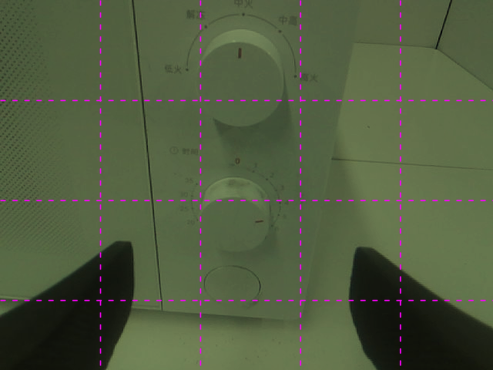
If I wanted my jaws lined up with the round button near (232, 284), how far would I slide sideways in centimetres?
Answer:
0.7 cm to the left.
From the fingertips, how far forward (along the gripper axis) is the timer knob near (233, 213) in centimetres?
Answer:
7.1 cm.
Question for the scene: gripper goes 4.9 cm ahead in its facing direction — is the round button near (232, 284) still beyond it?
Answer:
Yes.
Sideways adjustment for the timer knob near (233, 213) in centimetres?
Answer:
0.5 cm to the left.
